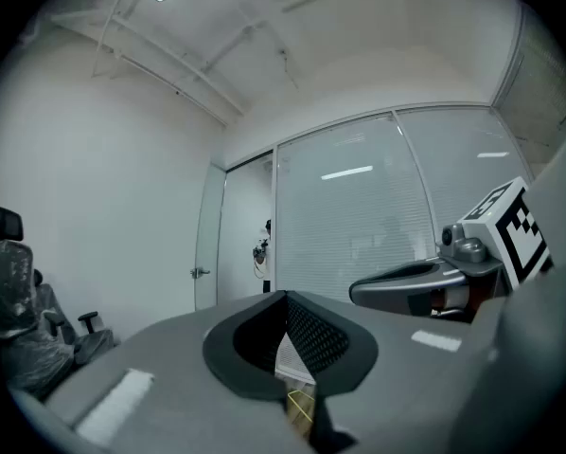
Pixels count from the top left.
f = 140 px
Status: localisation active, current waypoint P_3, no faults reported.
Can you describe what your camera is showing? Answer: A fisheye view of a white-walled room with an open door, frosted or blind-covered glass panels, plastic-wrapped chairs on the left, and grey robotic hardware with a black-and-white marker cube in the foreground and on the right.
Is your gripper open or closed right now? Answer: I can't tell from this view.
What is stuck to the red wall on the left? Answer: The wall on the left is white, not red, and nothing appears to be stuck to it.
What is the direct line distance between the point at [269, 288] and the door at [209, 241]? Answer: 0.99 meters
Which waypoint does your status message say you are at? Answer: P_3
